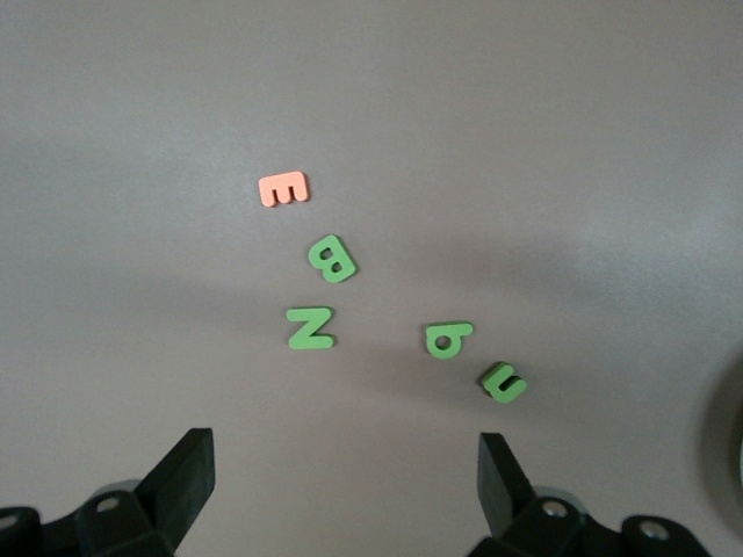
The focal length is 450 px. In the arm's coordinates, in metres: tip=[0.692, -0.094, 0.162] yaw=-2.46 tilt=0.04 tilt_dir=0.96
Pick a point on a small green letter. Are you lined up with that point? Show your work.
Small green letter: pixel (339, 267)
Where the gripper would land: (369, 346)
Gap right in the image ≈ -0.020 m
Gap up in the image ≈ 0.058 m
Image right, in the arm's axes = (cos(yaw), sin(yaw)) = (cos(-2.46), sin(-2.46)) = (-0.777, -0.630)
Image up, in the arm's axes = (-sin(yaw), cos(yaw)) = (0.630, -0.777)
Move = gap right × image right + gap up × image up = -0.020 × (-0.777, -0.630) + 0.058 × (0.630, -0.777) = (0.052, -0.032) m
Goal = tip + move = (0.692, -0.094) + (0.052, -0.032) = (0.744, -0.126) m
Distance to move = √(0.052² + (-0.032)²) = 0.061 m
Lined up (within 0.02 m)? 0.061 ≥ 0.02, so no
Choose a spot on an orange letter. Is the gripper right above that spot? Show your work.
Orange letter: pixel (287, 186)
Where the gripper would land: (369, 346)
Gap right in the image ≈ -0.053 m
Gap up in the image ≈ 0.115 m
Image right, in the arm's axes = (cos(yaw), sin(yaw)) = (cos(-2.46), sin(-2.46)) = (-0.777, -0.630)
Image up, in the arm's axes = (-sin(yaw), cos(yaw)) = (0.630, -0.777)
Move = gap right × image right + gap up × image up = -0.053 × (-0.777, -0.630) + 0.115 × (0.630, -0.777) = (0.114, -0.056) m
Goal = tip + move = (0.692, -0.094) + (0.114, -0.056) = (0.806, -0.150) m
Distance to move = √(0.114² + (-0.056)²) = 0.127 m
Lined up (within 0.02 m)? 0.127 ≥ 0.02, so no
